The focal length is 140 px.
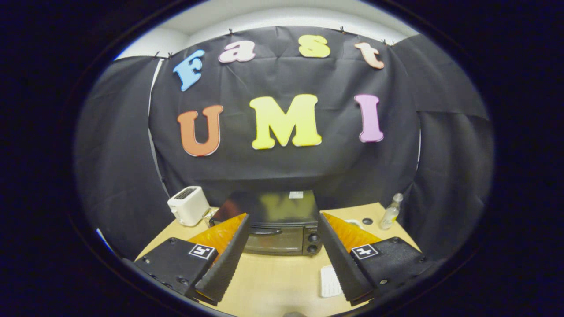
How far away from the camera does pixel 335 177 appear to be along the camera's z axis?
73.6cm

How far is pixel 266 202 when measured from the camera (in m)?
0.483

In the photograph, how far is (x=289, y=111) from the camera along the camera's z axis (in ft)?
2.256

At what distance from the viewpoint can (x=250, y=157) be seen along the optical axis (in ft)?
2.368

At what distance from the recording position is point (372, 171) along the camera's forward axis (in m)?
0.729

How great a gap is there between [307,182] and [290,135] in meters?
0.298

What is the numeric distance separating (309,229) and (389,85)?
991 mm

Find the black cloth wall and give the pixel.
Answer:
(123, 154)

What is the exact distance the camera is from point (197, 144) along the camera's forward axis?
69.4 cm

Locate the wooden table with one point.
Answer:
(269,282)

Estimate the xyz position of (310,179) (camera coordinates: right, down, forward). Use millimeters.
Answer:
(130, 113, 733)

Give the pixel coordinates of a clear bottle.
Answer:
(391, 212)

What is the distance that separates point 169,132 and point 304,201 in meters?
0.904

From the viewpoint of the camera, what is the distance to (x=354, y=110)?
0.662m

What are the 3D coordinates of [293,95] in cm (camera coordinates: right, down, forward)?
(4.0, -39.4, 67.1)

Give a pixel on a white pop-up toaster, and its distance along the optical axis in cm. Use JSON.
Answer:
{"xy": [189, 206], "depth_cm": 51.5}

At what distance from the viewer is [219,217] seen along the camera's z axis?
1.219ft

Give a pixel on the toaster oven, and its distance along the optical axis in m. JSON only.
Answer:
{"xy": [277, 225], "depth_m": 0.343}

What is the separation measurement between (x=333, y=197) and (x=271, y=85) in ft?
2.614

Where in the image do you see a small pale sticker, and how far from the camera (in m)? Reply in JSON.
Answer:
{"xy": [296, 194], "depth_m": 0.526}
